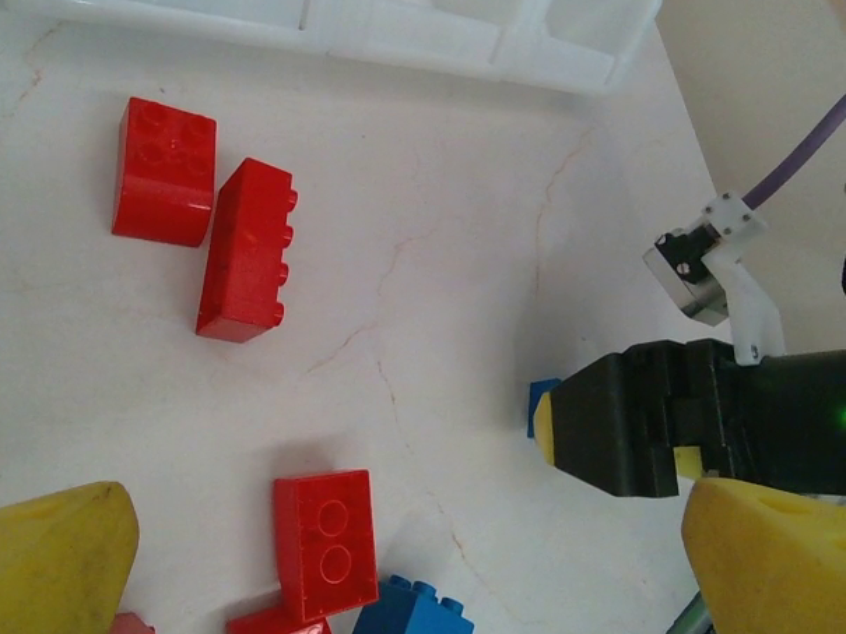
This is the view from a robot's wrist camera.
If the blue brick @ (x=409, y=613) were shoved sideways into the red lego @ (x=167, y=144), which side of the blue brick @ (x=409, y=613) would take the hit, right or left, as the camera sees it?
Left
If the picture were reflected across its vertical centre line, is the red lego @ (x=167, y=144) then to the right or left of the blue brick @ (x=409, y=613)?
Right
